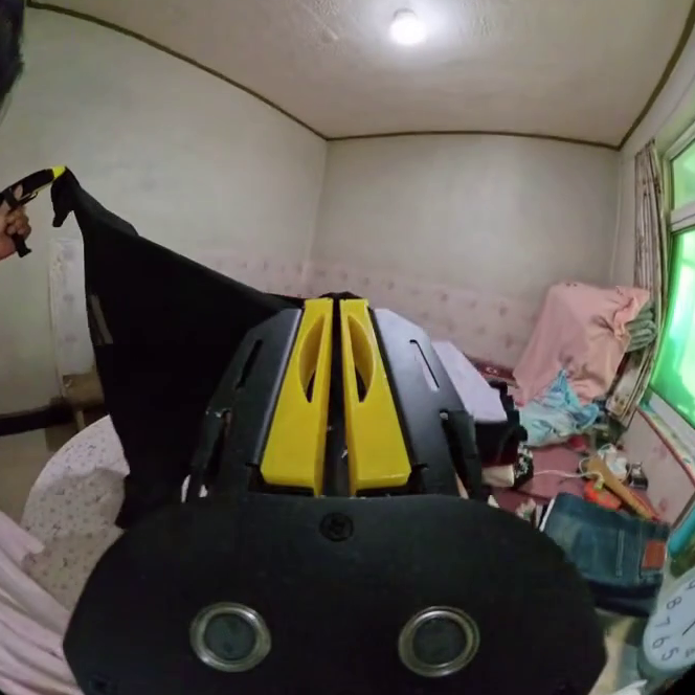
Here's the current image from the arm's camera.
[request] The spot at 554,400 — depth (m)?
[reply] That's 1.595 metres.
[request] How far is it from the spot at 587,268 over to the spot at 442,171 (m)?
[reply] About 1.842 metres, straight-line.
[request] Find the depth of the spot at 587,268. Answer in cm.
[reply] Its depth is about 223.4 centimetres.
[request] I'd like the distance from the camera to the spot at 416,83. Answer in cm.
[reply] Estimated at 180.3 centimetres.
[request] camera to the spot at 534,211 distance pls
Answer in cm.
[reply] It's about 239.3 centimetres away.
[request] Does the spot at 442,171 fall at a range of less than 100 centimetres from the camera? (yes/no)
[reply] No.
